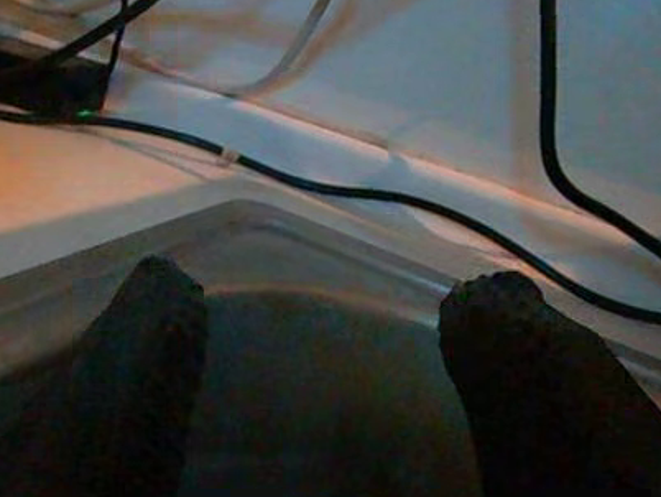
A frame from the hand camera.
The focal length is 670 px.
Check: the point at (600, 209) nearer than 20 cm to camera?
=> No.
Depth of the point at (582, 137) from the viewer? No need to be exact. Reply in plain English.
=> Close to 34 cm.
Of the point at (2, 229) and the point at (637, 487), which one is farther from the camera? Reply in plain English.
=> That's the point at (2, 229).
Does the point at (609, 323) fall at a range of less than 20 cm from the camera?
=> No.
Tell me the distance between the point at (609, 323) and the point at (2, 229). No need to be exact. Reply in plain English.
=> roughly 27 cm
Can you tell how far the point at (457, 65) is from the camera? No need to be exact. Reply in plain English.
=> 35 cm, roughly.
